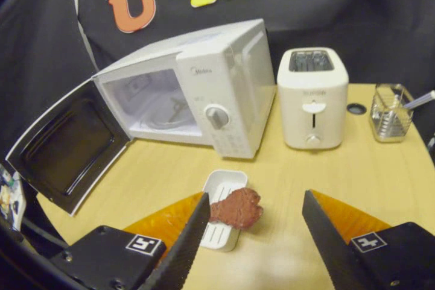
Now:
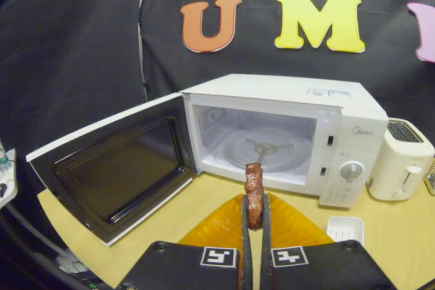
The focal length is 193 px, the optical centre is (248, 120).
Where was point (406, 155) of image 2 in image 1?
[297, 90]
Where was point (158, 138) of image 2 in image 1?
[86, 118]
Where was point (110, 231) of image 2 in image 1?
[68, 201]
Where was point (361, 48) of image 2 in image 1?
out of view
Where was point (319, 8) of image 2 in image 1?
out of view
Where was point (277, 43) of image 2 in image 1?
[193, 4]
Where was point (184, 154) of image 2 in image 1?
[110, 127]
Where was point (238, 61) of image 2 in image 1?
[165, 29]
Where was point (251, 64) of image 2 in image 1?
[176, 30]
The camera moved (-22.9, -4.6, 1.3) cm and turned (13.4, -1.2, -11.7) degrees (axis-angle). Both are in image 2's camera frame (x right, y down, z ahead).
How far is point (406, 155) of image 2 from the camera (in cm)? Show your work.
Same point in image 1: (297, 90)
Lens distortion: too large to triangulate
Depth by eye ≈ 28.7 cm
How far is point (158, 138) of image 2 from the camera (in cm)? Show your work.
Same point in image 1: (86, 118)
Lens distortion: too large to triangulate
Depth by eye ≈ 35.6 cm
